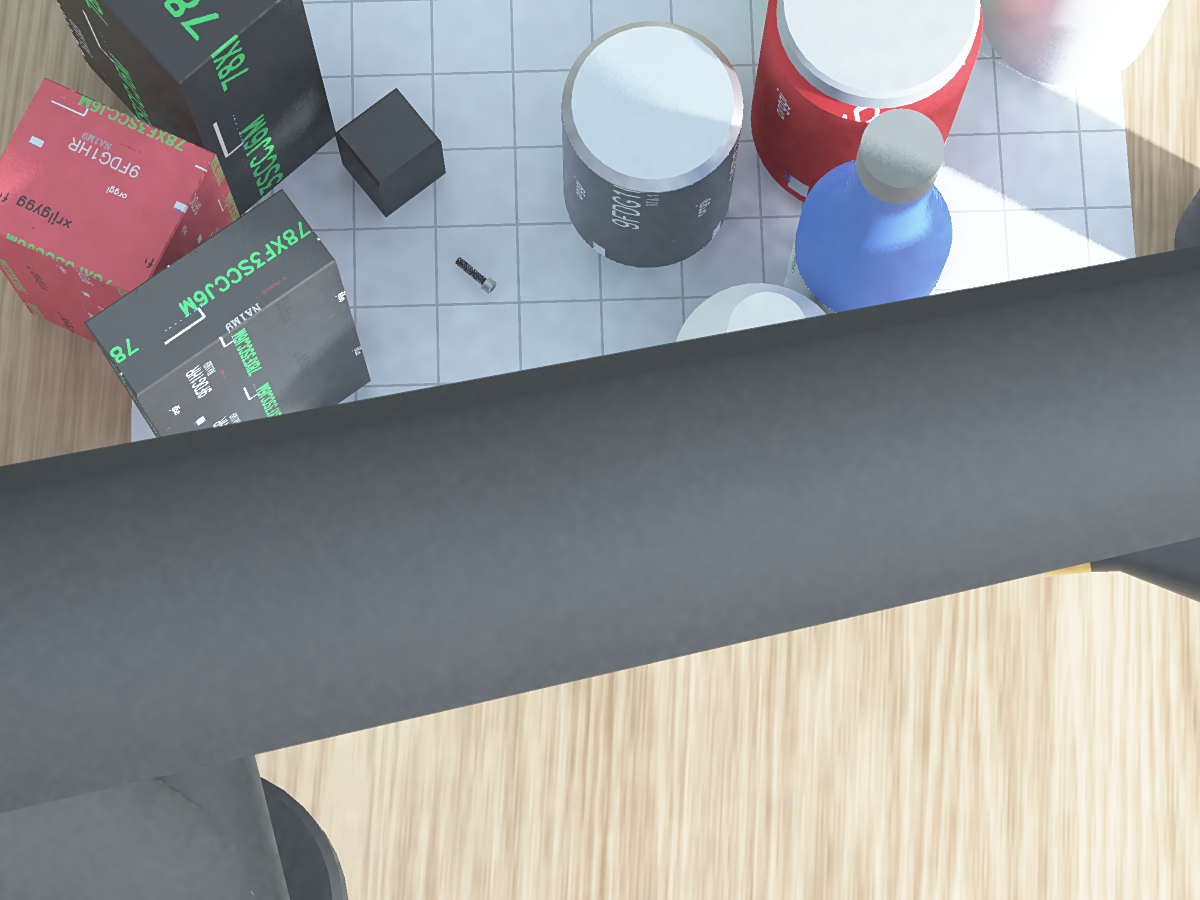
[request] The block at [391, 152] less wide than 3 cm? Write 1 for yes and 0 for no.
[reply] 0
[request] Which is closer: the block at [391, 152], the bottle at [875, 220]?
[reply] the bottle
